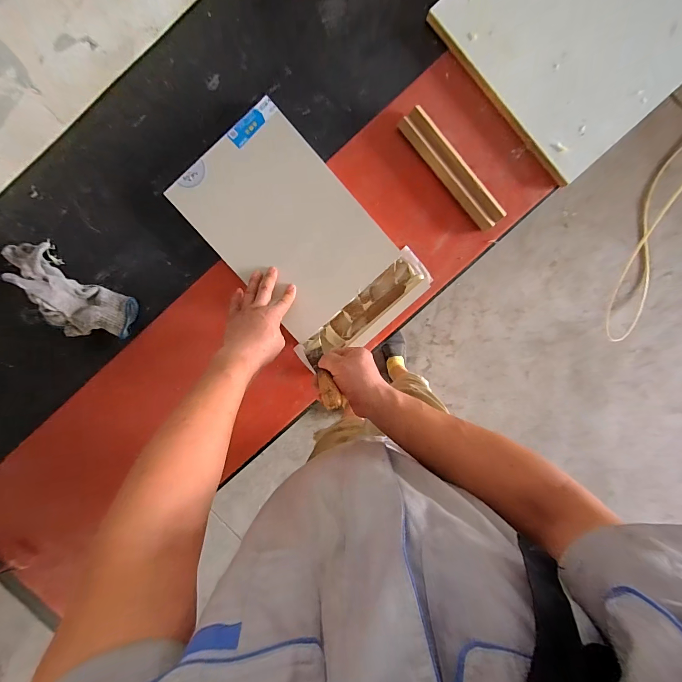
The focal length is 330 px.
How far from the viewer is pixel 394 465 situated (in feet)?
1.295

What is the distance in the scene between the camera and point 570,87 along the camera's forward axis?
56.1 centimetres

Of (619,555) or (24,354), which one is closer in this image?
(619,555)

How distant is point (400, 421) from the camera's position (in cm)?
42.0

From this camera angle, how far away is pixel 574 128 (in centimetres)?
56.8

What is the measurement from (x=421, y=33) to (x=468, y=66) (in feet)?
0.330

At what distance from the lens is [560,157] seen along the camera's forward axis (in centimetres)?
56.8

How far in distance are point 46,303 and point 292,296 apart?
1.277ft

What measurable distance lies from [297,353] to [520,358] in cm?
120.2

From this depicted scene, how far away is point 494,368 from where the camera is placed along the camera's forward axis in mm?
1437

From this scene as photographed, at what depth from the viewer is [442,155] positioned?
0.562 meters

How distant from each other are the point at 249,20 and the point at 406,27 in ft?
0.880

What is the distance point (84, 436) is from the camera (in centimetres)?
62.8

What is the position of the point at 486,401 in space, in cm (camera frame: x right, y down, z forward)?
(64.1, 26.5, 143.5)

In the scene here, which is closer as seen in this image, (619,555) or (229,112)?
(619,555)

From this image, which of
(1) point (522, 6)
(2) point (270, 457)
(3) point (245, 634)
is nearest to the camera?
(3) point (245, 634)

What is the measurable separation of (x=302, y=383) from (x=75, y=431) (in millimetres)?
444

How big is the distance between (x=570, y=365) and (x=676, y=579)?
1444 mm

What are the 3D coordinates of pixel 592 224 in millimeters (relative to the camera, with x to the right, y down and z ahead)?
(1091, -503, 1412)

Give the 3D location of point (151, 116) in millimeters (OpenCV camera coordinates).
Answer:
(-324, -385, 557)

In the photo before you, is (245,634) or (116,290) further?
(116,290)

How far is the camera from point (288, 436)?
1385mm

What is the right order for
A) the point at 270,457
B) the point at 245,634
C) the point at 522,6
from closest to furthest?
1. the point at 245,634
2. the point at 522,6
3. the point at 270,457
